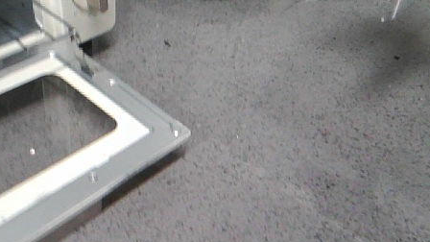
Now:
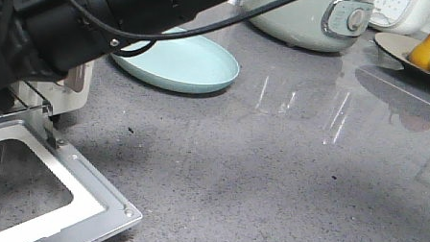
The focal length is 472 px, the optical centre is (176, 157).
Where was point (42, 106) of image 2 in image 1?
[69, 34]
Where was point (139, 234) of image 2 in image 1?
[190, 150]
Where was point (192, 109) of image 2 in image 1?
[230, 9]
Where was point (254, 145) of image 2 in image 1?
[303, 37]
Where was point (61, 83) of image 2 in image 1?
[85, 5]
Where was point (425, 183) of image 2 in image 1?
out of view
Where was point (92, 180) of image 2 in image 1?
[133, 102]
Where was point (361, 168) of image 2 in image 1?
[427, 42]
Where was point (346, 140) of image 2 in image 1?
[408, 13]
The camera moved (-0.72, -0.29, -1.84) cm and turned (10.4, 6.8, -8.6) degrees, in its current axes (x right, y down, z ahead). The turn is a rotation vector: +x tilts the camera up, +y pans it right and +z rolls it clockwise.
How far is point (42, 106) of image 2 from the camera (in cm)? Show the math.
In image 1: (69, 34)
Lens distortion: small
With the camera's turn undone = (69, 34) rotated by (-10.4, -6.8, 8.6) degrees = (26, 101)
Disparity in x = 26 − 42 = -16 px
Pixels from centre = 26 − 176 = -150 px
Depth = (focal length × move right − pixels from centre × move ahead) ÷ disparity = (472 × (-0.72) − (-150) × (-1.84)) ÷ (-16) = (-339.84 − 276) ÷ (-16) = -615.84 ÷ (-16) = 38.5 cm
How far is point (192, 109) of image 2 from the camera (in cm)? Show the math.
In image 1: (230, 9)
Lens distortion: small
With the camera's turn undone = (230, 9) rotated by (-10.4, -6.8, 8.6) degrees = (187, 105)
Disparity in x = 187 − 192 = -5 px, too small to triangulate
Estimated depth ≈ 60.1 cm
